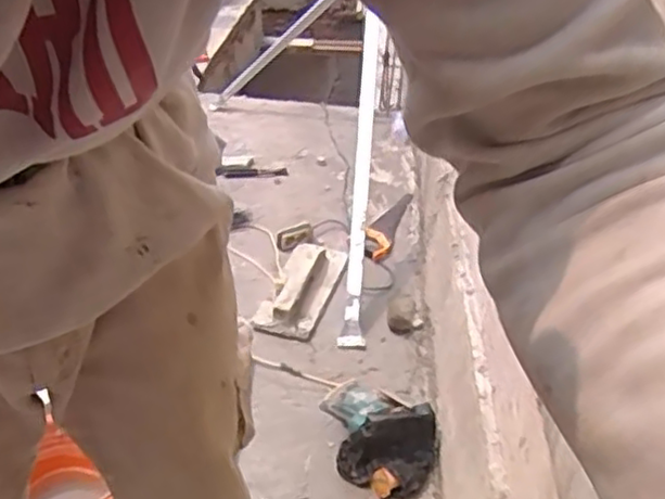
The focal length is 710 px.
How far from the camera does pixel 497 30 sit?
0.791 feet

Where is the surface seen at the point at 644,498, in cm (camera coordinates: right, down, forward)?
(8.8, 7.1, 21.0)

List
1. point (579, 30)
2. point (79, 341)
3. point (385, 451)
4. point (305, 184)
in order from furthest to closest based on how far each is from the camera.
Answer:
point (305, 184) → point (385, 451) → point (79, 341) → point (579, 30)

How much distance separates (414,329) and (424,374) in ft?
0.55

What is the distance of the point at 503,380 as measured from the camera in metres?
1.19

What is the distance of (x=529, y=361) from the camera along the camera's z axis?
0.27m

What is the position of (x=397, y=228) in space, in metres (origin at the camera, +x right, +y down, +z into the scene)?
(0.202, -0.066, 2.325)

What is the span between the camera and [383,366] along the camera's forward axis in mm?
1775

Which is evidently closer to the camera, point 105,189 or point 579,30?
point 579,30

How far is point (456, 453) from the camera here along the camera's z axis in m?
1.34

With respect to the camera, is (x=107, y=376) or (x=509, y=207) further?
(x=107, y=376)

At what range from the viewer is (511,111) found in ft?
0.85

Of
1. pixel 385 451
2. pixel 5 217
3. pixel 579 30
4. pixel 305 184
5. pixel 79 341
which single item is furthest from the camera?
pixel 305 184

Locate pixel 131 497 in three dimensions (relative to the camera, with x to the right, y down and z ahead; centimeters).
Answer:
(-22.0, 27.2, 75.4)

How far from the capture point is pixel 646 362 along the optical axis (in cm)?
21.6

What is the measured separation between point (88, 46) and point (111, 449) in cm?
55.2

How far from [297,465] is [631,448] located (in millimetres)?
1319

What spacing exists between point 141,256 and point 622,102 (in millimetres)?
350

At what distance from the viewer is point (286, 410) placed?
1.62 meters

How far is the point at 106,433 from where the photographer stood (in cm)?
70.1

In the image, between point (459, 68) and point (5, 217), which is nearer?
point (459, 68)

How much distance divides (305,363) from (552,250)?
152.3 cm
